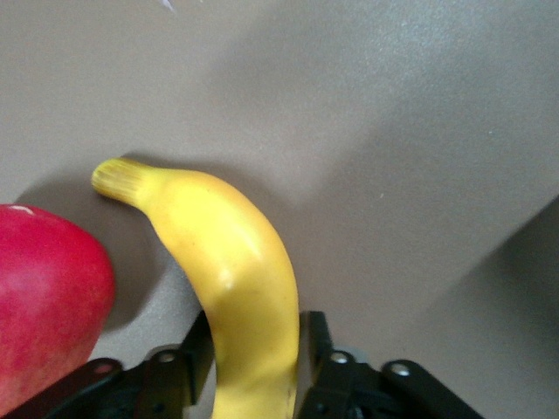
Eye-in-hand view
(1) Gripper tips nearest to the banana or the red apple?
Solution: The banana
